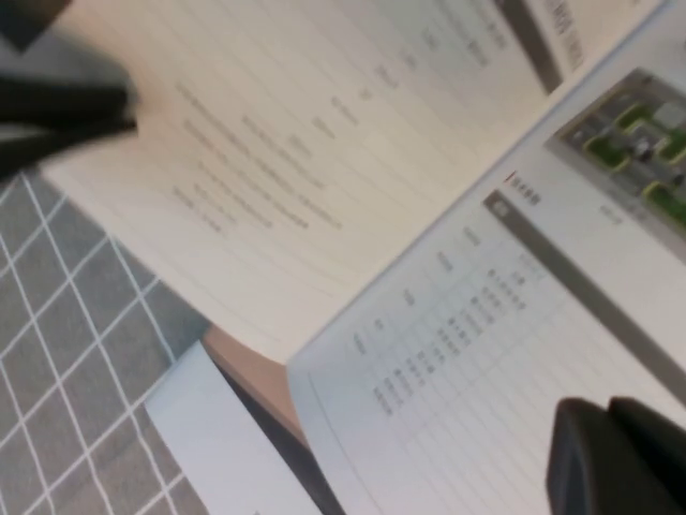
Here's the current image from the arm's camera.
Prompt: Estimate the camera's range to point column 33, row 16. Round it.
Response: 17 cm

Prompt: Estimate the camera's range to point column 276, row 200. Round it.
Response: 24 cm

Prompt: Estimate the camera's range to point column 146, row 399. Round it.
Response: 33 cm

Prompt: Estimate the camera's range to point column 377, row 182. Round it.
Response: 24 cm

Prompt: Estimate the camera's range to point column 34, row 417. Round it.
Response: 39 cm

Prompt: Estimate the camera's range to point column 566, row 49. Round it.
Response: 24 cm

